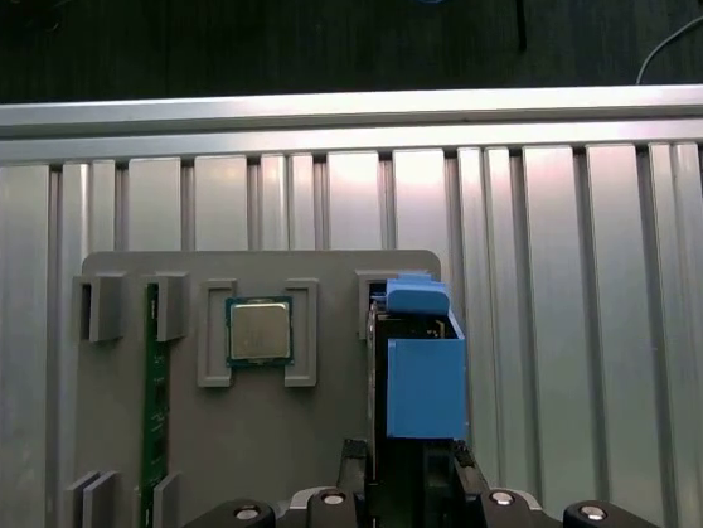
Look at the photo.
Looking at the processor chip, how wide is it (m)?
0.034 m.

